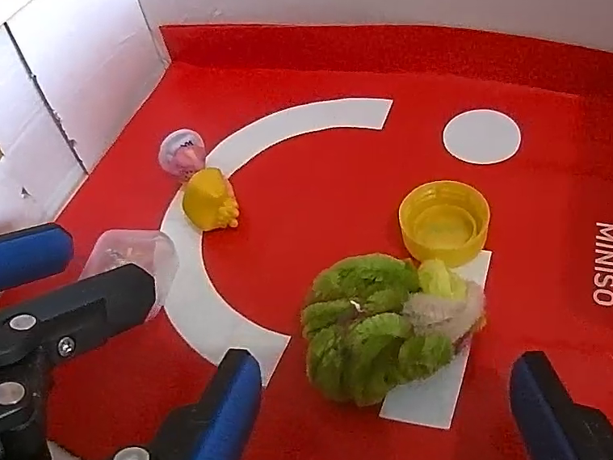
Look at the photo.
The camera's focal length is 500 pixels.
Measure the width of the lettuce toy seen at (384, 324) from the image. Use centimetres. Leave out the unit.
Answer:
4.9
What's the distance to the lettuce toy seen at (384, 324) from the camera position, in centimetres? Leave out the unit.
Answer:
12.7
